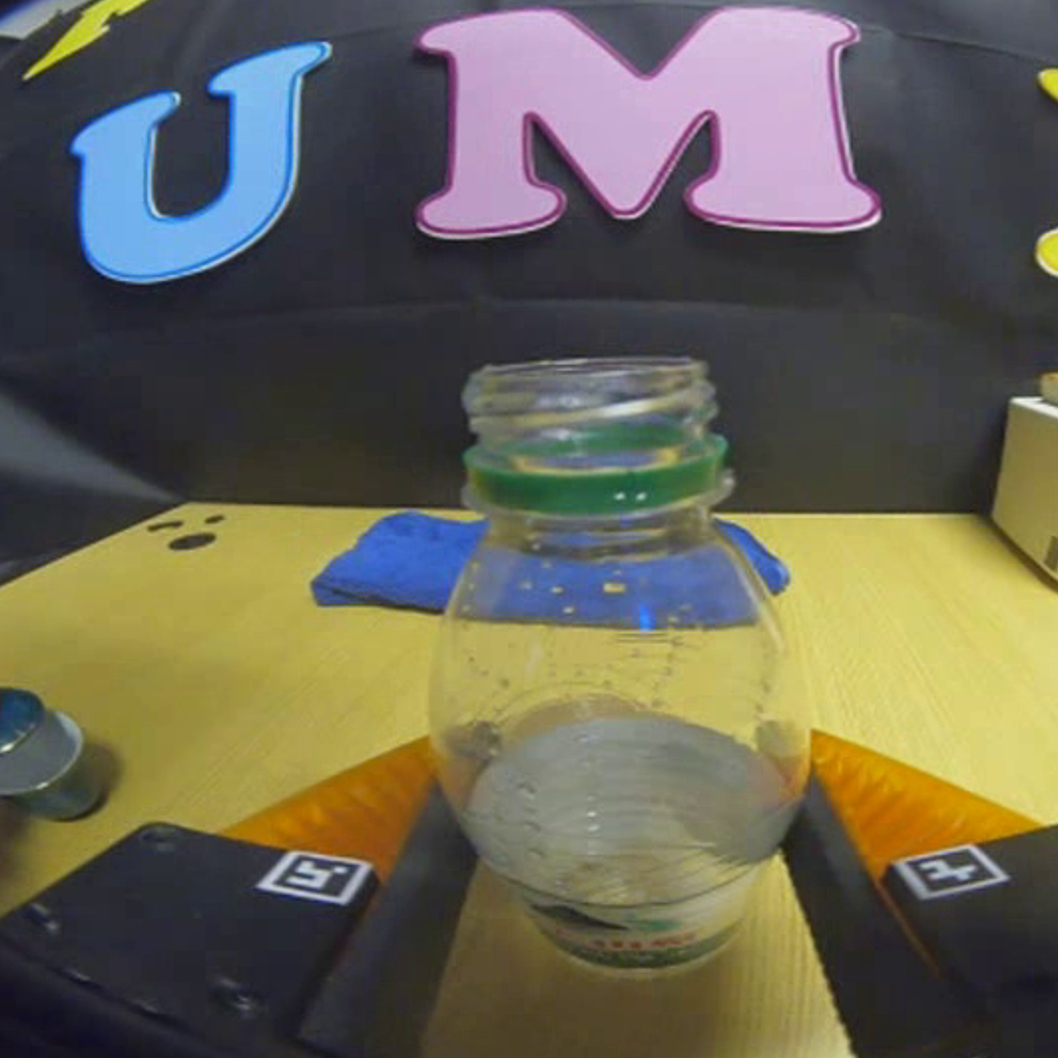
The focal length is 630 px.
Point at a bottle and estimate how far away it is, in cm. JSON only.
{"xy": [614, 684], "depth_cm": 8.6}
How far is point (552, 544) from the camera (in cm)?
8.7
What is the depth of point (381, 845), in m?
0.086
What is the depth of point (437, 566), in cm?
48.1
